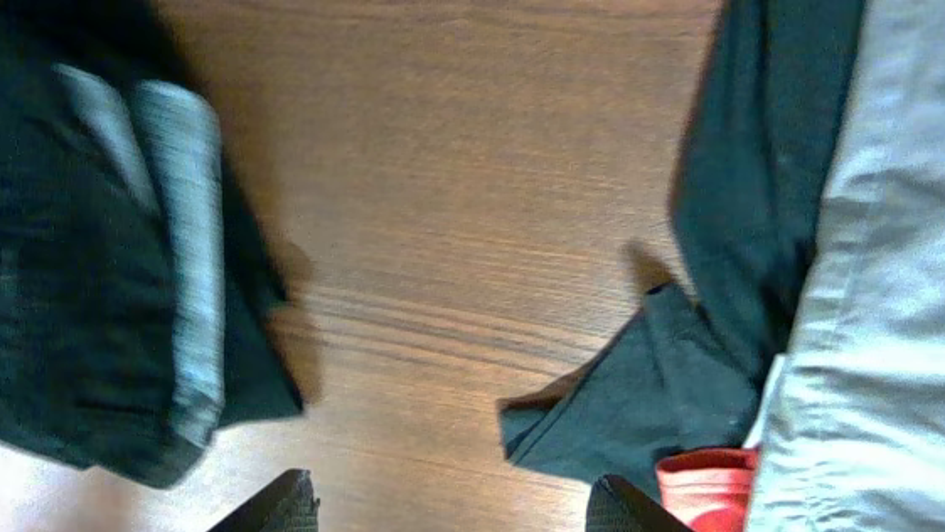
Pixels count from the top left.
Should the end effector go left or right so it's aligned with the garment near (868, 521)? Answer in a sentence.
In the photo, the garment near (868, 521) is found to the right of the gripper.
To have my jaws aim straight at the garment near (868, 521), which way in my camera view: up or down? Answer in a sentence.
To line up on the garment near (868, 521), the camera view shows the gripper should go down.
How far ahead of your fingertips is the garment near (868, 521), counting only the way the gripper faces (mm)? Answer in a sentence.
The forward distance from the fingertips along the gripper's axis to the garment near (868, 521) is 119 millimeters.
